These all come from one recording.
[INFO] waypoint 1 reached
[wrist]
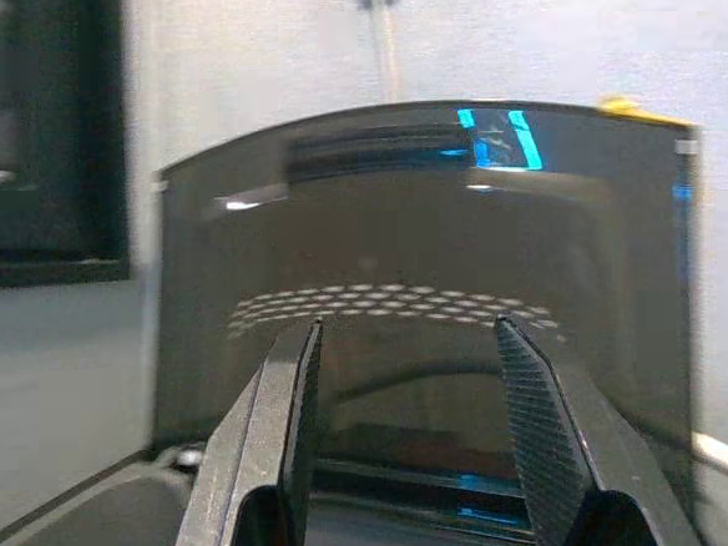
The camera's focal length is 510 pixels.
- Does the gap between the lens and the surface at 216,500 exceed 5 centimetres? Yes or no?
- Yes.
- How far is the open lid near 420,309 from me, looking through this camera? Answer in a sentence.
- The open lid near 420,309 has a depth from the camera of 38.4 centimetres.
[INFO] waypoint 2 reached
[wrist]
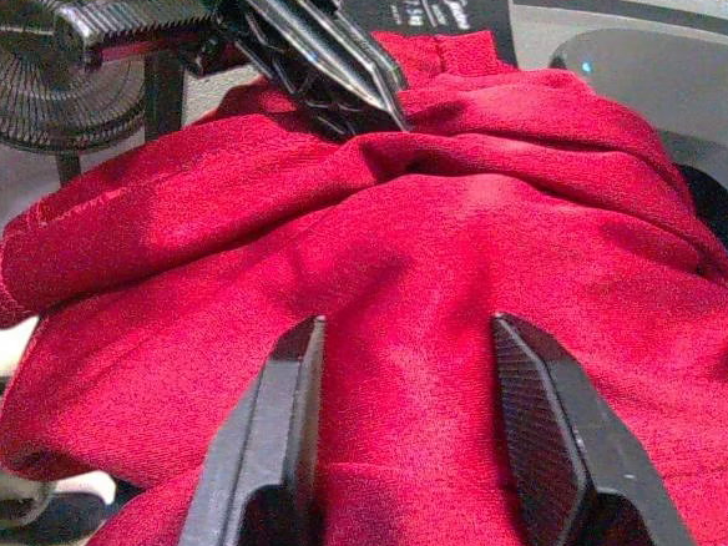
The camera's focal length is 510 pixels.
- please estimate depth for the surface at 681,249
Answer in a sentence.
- Looking through the camera, the surface at 681,249 is about 13.0 centimetres away.
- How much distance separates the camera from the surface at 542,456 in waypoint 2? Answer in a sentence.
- The camera is separated from the surface at 542,456 in waypoint 2 by 7.9 centimetres.
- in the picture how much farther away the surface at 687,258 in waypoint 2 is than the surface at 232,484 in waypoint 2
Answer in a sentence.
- Compared with the surface at 232,484 in waypoint 2, the surface at 687,258 in waypoint 2 is farther from the lens by 6.5 centimetres.
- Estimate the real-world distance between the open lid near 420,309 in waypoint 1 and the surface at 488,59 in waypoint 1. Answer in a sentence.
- In the real scene, the open lid near 420,309 in waypoint 1 and the surface at 488,59 in waypoint 1 are separated by 28.6 centimetres, point to point.
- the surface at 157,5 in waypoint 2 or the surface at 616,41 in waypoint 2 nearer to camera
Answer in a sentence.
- Looking at the surface at 157,5 in waypoint 2 and the surface at 616,41 in waypoint 2, the camera sits closer to the surface at 157,5 in waypoint 2.
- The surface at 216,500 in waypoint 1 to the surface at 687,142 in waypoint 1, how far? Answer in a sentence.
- A straight line from the surface at 216,500 in waypoint 1 to the surface at 687,142 in waypoint 1 would be 36.3 centimetres long.
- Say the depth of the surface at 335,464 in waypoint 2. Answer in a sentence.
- The distance from the camera to the surface at 335,464 in waypoint 2 is 9.3 centimetres.
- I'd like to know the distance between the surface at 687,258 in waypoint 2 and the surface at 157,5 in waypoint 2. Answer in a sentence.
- The distance separating the surface at 687,258 in waypoint 2 and the surface at 157,5 in waypoint 2 is roughly 16.0 centimetres.
